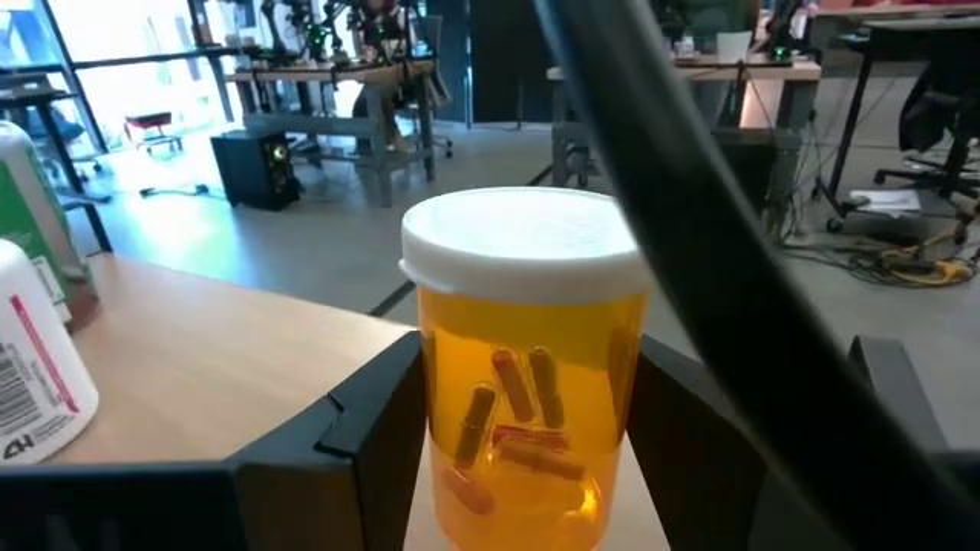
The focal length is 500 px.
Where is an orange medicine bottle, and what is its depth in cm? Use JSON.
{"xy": [527, 381], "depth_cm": 7.7}
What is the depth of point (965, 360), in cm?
168.1
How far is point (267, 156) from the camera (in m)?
3.15
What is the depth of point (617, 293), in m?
0.07
